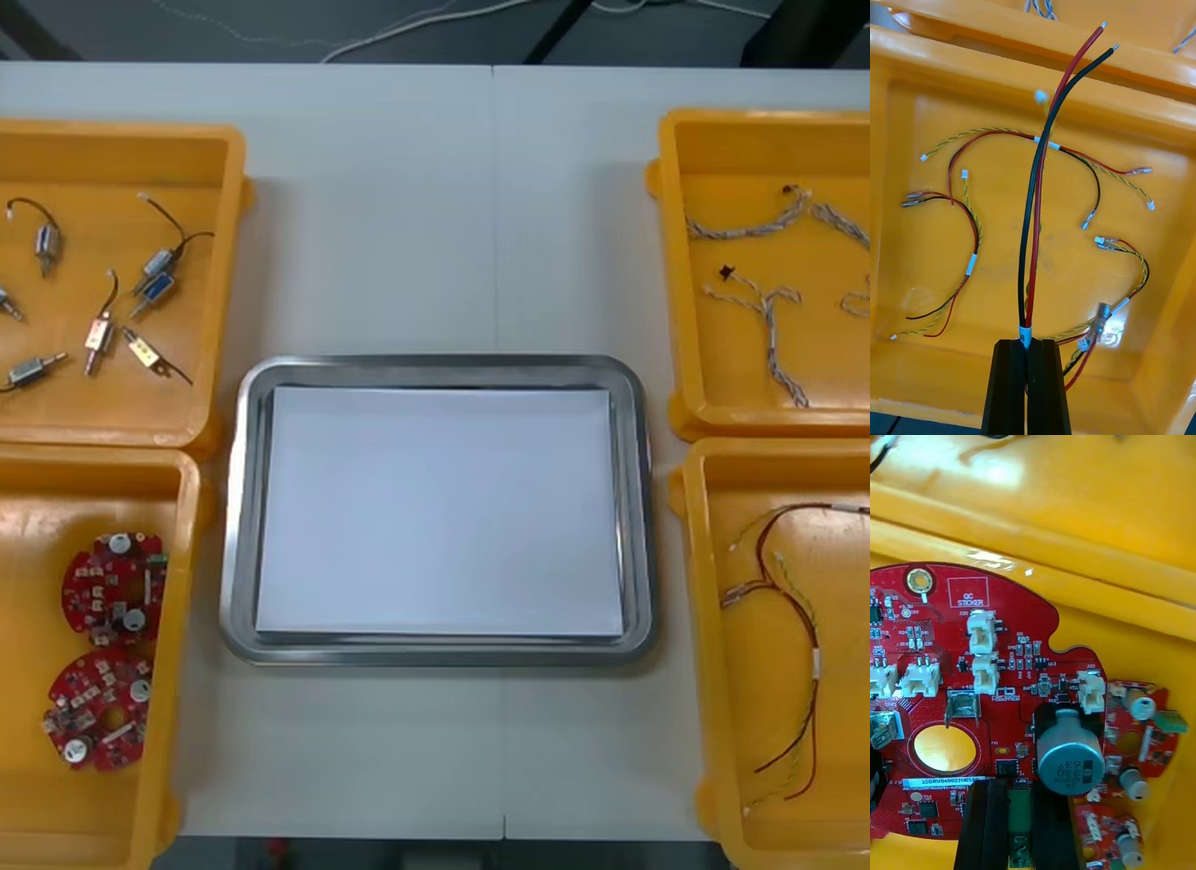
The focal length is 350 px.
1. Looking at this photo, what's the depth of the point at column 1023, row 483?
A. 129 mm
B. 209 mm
B.
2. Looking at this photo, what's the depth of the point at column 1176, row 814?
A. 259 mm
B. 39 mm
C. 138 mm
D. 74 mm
A.
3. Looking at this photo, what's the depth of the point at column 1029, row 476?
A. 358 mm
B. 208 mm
B.
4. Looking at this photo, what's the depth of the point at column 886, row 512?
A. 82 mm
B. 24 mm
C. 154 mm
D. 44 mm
C.
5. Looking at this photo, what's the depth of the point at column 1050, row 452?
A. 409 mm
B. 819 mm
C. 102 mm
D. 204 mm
D.
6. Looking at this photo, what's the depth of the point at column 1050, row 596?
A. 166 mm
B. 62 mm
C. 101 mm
A.
